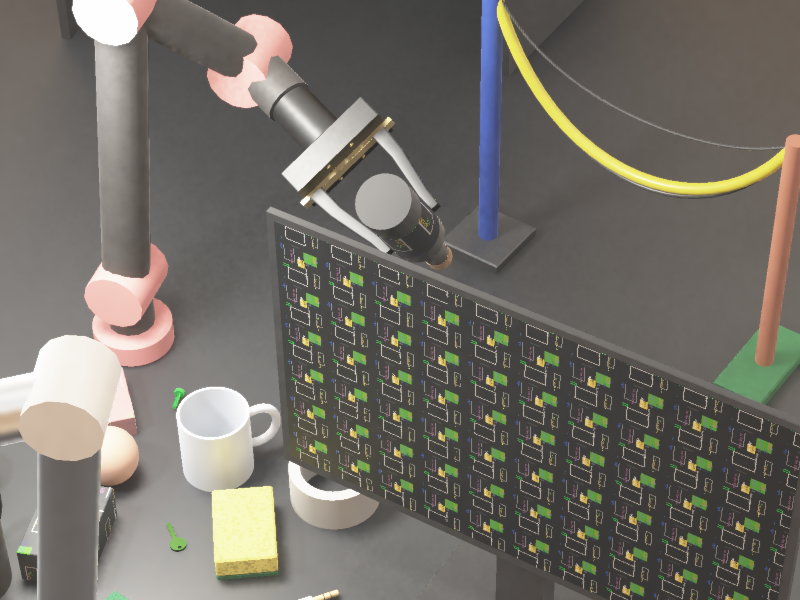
[request] What distance is the mug located at column 219, row 437 from the camera at? Measure in feet. Leave out the unit.
[reply] 7.6
[request] In this picture, how far from the camera is the sponge located at column 244, row 533? Measure in feet. Leave out the unit.
[reply] 7.5
[request] Distance from camera to the key located at column 176, row 540: does it exceed 5 feet?
[reply] yes
[request] What is the direct line distance between the key located at column 176, row 540 and the mug located at column 219, row 437? Measure in feet. Leave out the unit.
[reply] 0.4
